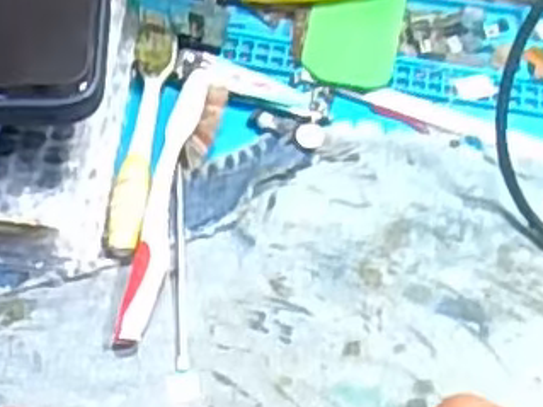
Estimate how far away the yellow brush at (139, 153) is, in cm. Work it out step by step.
Edges: (160, 23), (120, 259)
Real size parallel to the image plane ≈ 8.4 cm
Apparent size = sqrt((160 - 120)^2 + (259 - 23)^2) = 239 px
Focal length ≈ 970 px
Depth = focal length * real size / apparent size = 970 * 8.4 / 239 = 34.1 cm
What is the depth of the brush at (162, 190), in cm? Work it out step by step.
Edges: (211, 69), (117, 349)
Real size parallel to the image plane ≈ 10.2 cm
Apparent size = sqrt((211 - 117)^2 + (349 - 69)^2) = 295 px
Depth = focal length * real size / apparent size = 970 * 10.2 / 295 = 33.5 cm
